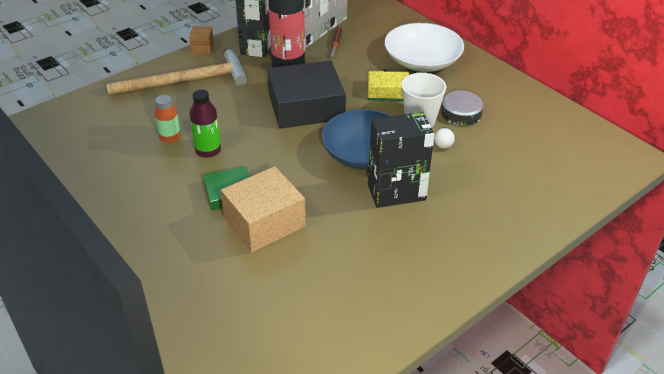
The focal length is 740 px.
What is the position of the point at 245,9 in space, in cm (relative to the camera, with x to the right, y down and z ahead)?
(-19.0, -39.1, 163.3)

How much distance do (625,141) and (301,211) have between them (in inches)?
27.24

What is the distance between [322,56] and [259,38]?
0.492 feet

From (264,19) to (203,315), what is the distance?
2.474 ft

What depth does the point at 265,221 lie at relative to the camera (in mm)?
1246

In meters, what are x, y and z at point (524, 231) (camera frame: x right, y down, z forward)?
(0.340, 0.078, 1.313)

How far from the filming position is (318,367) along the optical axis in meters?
1.108

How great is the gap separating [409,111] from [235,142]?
35.5 cm

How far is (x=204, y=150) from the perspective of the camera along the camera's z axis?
1.441 metres

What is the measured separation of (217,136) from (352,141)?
10.49 inches

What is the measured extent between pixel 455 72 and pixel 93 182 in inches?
32.03

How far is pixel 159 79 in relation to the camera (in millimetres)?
1607

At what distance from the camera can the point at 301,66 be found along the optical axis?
1569mm

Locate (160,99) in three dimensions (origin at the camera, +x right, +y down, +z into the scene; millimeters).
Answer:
(-331, -170, 1440)

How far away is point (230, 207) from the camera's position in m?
1.272

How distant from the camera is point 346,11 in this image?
1.828 meters

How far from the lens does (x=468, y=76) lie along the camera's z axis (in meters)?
1.661

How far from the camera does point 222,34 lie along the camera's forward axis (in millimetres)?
1783
